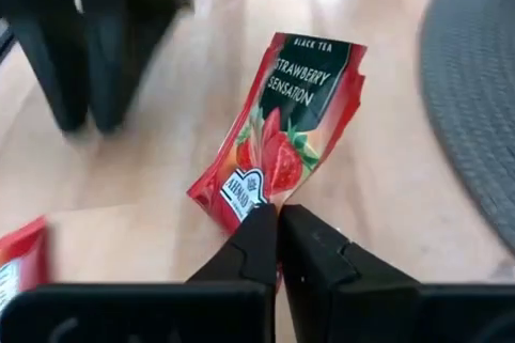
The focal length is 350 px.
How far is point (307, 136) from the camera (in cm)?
10.9
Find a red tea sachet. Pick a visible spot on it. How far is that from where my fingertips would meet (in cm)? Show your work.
Where the fingertips would meet: at (277, 213), depth ≈ 10.9 cm
Red tea sachet: at (286, 119), depth ≈ 11.7 cm
Ahead = object depth − fingertip depth = 11.7 − 10.9 = 0.8 cm
Right of the fingertips ≈ 0.4 cm
Down from the fingertips ≈ -3.0 cm
Distance = √(ahead² + right² + down²) = √(0.8² + 0.4² + (-3.0)²) = 3.1 cm
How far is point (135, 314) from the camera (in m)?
0.04
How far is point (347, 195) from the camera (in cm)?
13.3
